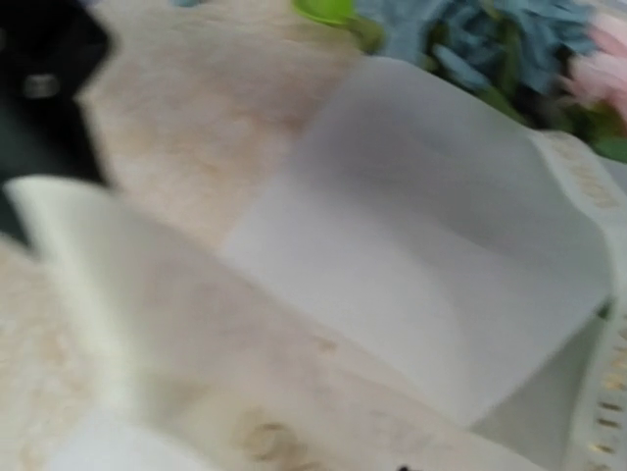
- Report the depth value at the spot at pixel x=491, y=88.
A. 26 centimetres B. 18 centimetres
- A.
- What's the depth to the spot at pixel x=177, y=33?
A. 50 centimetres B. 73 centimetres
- A.
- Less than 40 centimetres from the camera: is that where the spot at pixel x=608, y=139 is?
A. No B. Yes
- B.
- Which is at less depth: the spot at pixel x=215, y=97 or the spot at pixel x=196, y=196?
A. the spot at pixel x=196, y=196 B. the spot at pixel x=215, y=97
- A.
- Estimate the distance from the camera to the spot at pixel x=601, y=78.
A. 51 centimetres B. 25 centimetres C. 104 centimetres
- B.
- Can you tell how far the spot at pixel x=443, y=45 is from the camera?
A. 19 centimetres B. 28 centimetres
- B.
